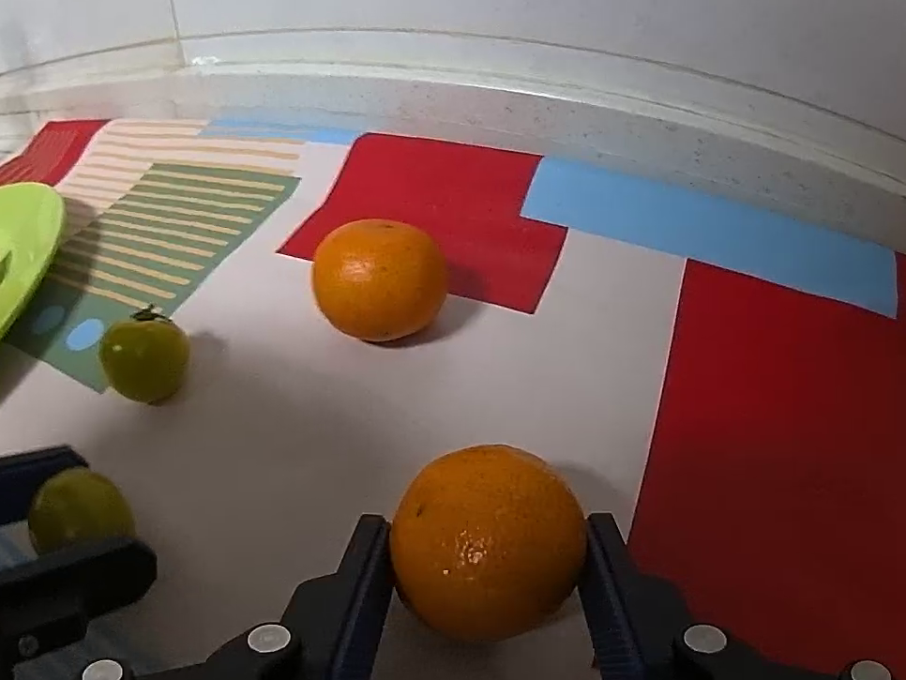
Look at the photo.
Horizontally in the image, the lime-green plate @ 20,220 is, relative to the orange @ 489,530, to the left.
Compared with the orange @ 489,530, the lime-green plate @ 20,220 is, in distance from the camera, farther.
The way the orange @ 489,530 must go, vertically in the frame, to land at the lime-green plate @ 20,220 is up.
